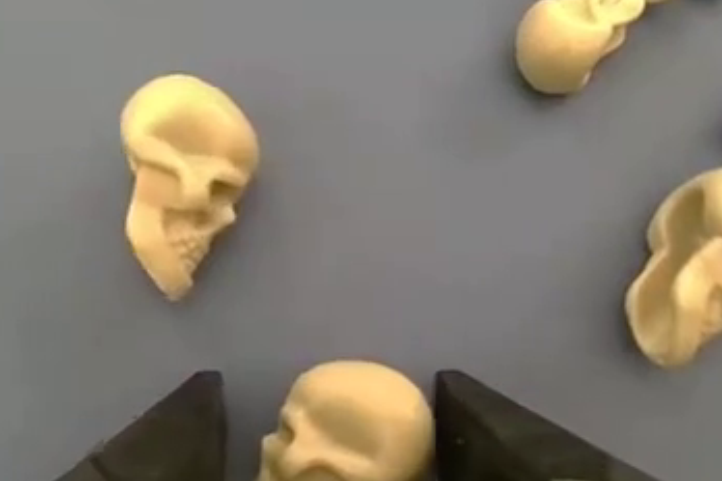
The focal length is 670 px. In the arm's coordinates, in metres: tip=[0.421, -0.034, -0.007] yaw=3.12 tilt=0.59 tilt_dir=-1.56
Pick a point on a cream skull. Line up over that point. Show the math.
Cream skull: at (332, 448)
Where the gripper would land: (330, 406)
Offset right in the image ≈ -0.001 m
Offset up in the image ≈ -0.006 m
Image right, in the arm's axes = (cos(yaw), sin(yaw)) = (cos(3.12), sin(3.12)) = (-1.000, 0.022)
Image up, in the arm's axes = (-sin(yaw), cos(yaw)) = (-0.022, -1.000)
Move = offset right × image right + offset up × image up = -0.001 × (-1.000, 0.022) + (-0.006) × (-0.022, -1.000) = (0.001, 0.006) m
New position = tip + move = (0.421, -0.034) + (0.001, 0.006) = (0.422, -0.028) m
Length of the move = √(0.001² + 0.006²) = 0.006 m
Lined up already (within 0.02 m)? 0.006 < 0.02, so yes
